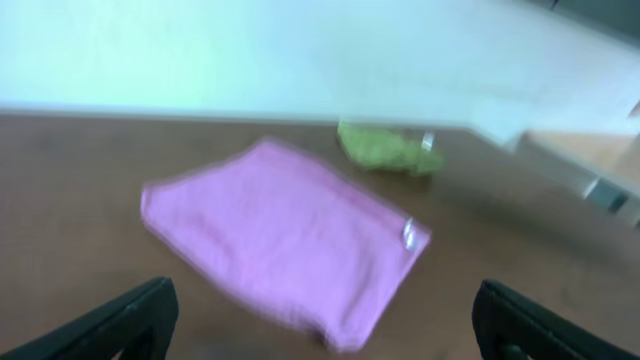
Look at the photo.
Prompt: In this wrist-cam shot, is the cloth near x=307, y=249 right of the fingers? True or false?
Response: false

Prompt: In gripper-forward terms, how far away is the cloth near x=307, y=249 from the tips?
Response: Close to 24.4 cm.

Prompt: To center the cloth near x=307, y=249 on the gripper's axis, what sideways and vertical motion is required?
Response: You'd move 1.8 cm left and 17.4 cm down.

